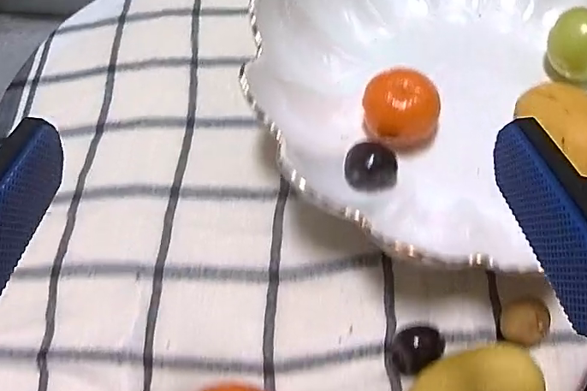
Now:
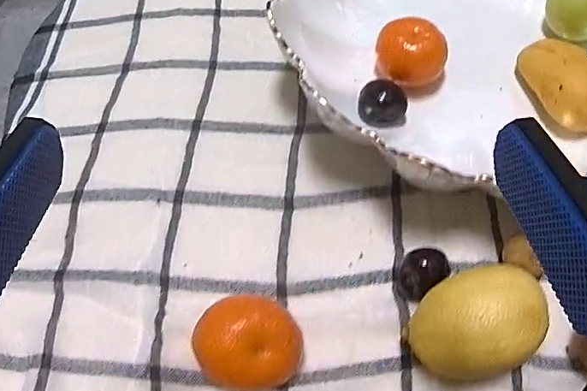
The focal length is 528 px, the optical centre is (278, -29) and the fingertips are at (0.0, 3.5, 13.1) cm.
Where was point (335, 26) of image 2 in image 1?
[319, 78]
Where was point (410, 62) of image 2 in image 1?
[399, 119]
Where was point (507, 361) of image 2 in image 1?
out of view
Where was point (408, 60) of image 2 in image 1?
[397, 118]
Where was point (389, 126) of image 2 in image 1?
[379, 190]
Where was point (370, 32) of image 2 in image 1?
[357, 84]
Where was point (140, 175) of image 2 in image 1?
[119, 248]
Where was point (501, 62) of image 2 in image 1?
[499, 109]
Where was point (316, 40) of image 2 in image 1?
[297, 98]
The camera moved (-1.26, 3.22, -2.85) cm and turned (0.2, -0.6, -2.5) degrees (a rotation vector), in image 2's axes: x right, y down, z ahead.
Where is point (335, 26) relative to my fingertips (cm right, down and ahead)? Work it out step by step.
Match in image 1: (319, 78)
Lens distortion: small
Corrected for the turn = (319, 78) rotated by (-0.2, 0.6, 2.5) degrees = (320, 82)
Disparity in y = 82 - 26 = 56 px
Pixels from centre = 82 - (-29) = 111 px
Depth = (focal length * move down - pixels from centre * move ahead) / disparity = (528 * 3.22 - 111 * (-2.85)) / 56 = (1700.16 - (-316.35)) / 56 = 2016.51 / 56 = 36.0 cm
Right of the camera ~ 4.0 cm
Down from the camera ~ 3.9 cm
Offset = (right, down, depth) - fingertips = (4.0, 3.9, 36.0) - (0.0, 3.5, 13.1) = (4.0, 0.4, 22.9) cm
Is that point where the fingertips would close? no
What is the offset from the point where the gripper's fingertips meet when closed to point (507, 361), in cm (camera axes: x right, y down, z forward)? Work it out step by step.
Match in image 1: out of view, so can't triangulate
Estimated depth ~ 15.2 cm
Right of the camera ~ 9.1 cm
Down from the camera ~ 15.5 cm
Offset = (right, down, depth) - fingertips = (9.1, 15.5, 15.2) - (0.0, 3.5, 13.1) = (9.1, 12.0, 2.1) cm
Is that point where the fingertips would close? no
